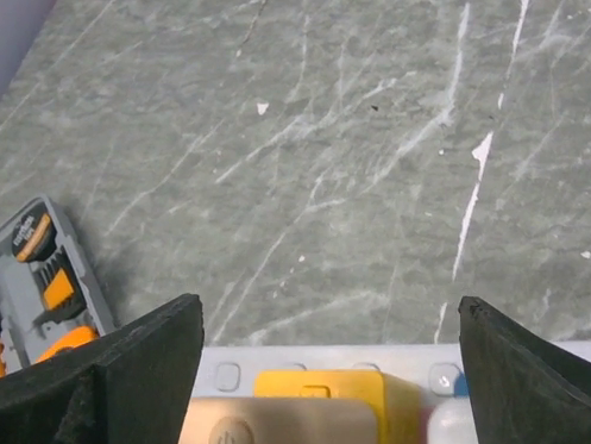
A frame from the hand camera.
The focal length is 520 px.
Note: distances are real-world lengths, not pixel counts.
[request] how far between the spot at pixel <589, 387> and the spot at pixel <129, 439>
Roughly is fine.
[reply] 0.09 m or so.
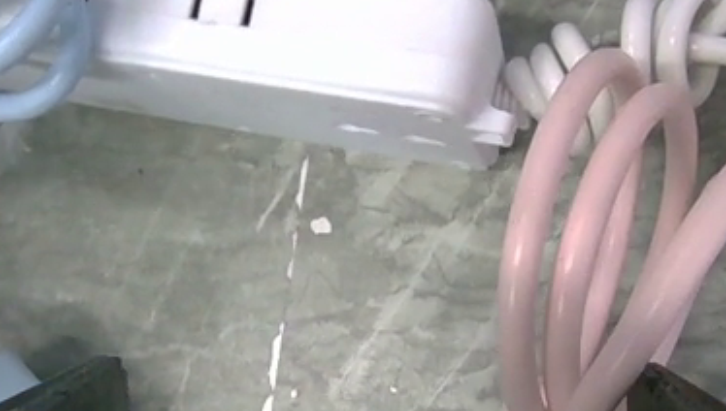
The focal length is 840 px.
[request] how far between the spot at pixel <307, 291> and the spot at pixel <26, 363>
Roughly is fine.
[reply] 0.12 m or so.
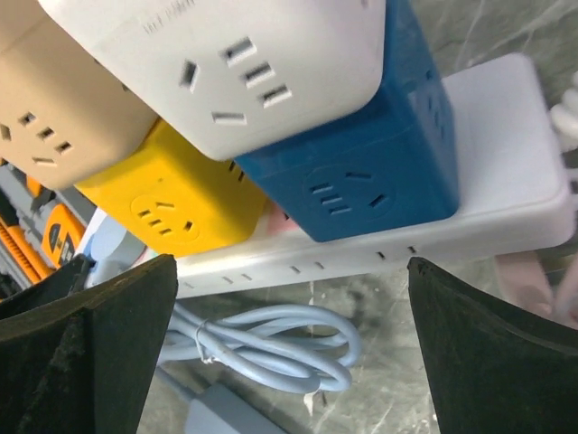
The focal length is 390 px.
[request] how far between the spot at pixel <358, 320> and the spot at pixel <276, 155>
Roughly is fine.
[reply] 0.16 m or so.
